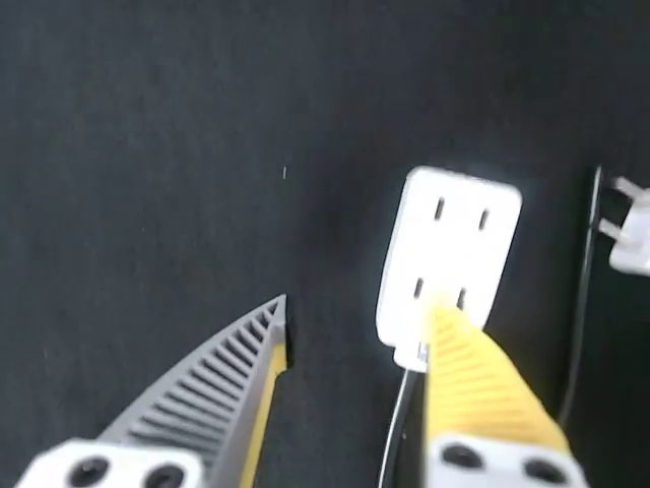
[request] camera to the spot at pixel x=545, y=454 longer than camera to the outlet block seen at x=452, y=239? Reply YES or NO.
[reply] NO.
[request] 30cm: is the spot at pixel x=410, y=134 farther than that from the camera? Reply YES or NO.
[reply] NO.
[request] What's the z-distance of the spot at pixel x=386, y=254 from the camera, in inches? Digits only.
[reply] 5.5
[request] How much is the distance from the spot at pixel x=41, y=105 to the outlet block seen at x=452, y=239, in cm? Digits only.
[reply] 12.7
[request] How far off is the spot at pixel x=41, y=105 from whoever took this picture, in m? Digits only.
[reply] 0.139
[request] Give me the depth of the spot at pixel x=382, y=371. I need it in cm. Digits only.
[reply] 14.4
